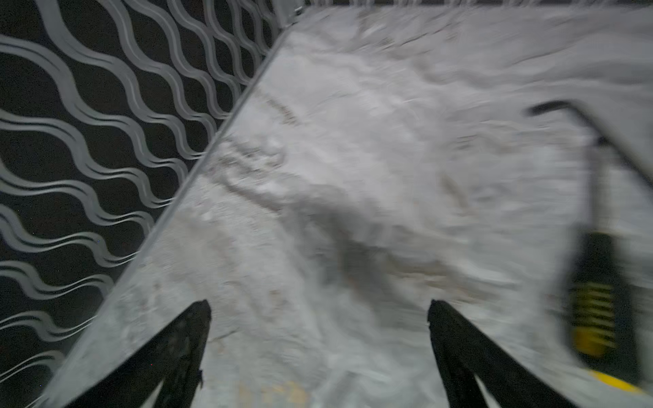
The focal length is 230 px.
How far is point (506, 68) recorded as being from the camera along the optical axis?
0.271m

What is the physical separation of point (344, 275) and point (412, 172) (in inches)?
4.76

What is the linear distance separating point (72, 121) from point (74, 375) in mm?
234

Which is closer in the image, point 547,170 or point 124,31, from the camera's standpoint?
point 547,170

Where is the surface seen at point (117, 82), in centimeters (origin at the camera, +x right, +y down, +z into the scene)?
(-22.8, -11.3, 25.6)

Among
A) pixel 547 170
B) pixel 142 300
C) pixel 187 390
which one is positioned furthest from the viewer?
pixel 142 300

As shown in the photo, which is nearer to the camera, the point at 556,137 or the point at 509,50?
the point at 556,137

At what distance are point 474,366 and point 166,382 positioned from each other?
3.97 inches

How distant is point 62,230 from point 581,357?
0.457 meters

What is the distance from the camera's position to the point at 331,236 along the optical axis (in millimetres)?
228

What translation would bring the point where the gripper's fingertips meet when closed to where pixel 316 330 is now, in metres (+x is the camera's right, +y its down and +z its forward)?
(-0.003, 0.060, 0.100)

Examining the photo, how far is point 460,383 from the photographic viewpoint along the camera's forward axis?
0.261 feet

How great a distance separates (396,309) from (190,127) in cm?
35.6

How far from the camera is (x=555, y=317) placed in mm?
162

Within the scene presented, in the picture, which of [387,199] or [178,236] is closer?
[387,199]

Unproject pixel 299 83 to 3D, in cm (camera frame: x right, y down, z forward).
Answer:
(-3.2, -15.2, 34.6)

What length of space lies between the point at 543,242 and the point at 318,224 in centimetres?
19.0

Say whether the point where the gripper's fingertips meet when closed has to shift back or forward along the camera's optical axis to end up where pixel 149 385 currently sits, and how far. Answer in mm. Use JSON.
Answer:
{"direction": "back", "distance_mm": 29}

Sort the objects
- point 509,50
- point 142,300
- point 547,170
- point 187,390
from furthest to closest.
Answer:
1. point 509,50
2. point 142,300
3. point 547,170
4. point 187,390

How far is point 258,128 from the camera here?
321mm

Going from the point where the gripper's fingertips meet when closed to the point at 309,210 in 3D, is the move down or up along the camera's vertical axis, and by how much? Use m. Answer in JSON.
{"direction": "up", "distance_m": 0.032}

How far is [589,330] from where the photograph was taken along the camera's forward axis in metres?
0.149

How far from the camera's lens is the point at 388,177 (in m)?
0.243

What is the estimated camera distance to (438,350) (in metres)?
0.090

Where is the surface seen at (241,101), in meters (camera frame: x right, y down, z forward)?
(-0.147, -0.157, 0.427)

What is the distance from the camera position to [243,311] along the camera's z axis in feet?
0.704

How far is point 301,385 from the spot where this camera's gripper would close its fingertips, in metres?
0.126
